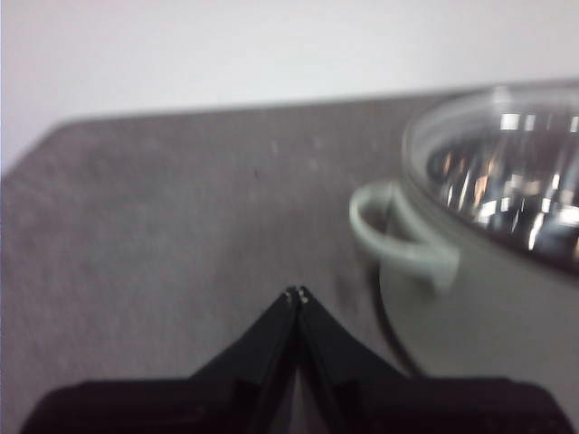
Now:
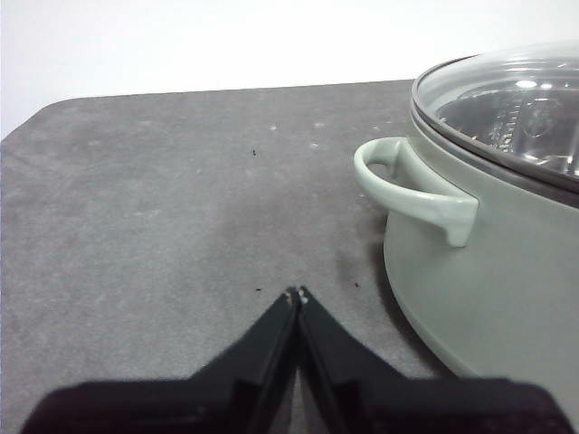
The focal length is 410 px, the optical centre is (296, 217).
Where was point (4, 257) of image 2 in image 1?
[22, 283]
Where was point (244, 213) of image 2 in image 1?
[247, 238]
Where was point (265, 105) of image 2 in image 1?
[266, 123]
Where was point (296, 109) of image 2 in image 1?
[296, 128]
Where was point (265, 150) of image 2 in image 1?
[267, 171]
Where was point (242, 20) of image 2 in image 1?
[244, 39]
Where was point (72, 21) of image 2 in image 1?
[79, 41]
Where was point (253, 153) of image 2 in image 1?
[255, 174]
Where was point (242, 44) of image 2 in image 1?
[244, 63]
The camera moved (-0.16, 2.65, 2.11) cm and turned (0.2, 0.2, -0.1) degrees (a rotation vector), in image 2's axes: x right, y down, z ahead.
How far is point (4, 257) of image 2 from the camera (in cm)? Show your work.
Same point in image 1: (22, 283)
Lens distortion: small
Corrected for the turn = (22, 283) rotated by (-0.2, -0.2, 0.1) degrees = (20, 284)
Parallax in y = 284 - 257 = 27 px
Pixels from centre = 284 - 217 = 67 px
Depth = (focal length · move down - pixels from centre · move ahead) / parallax = (410 · 2.65 - 67 · 2.11) / 27 = (1086.5 - 141.37) / 27 = 945.13 / 27 = 35.0 cm
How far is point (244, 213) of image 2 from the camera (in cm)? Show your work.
Same point in image 1: (247, 238)
Lens distortion: small
Corrected for the turn = (247, 238) rotated by (-0.2, -0.2, 0.1) degrees = (246, 239)
Parallax in y = 239 - 213 = 26 px
Pixels from centre = 239 - 217 = 22 px
Depth = (focal length · move down - pixels from centre · move ahead) / parallax = (410 · 2.65 - 22 · 2.11) / 26 = (1086.5 - 46.42) / 26 = 1040.08 / 26 = 40.0 cm
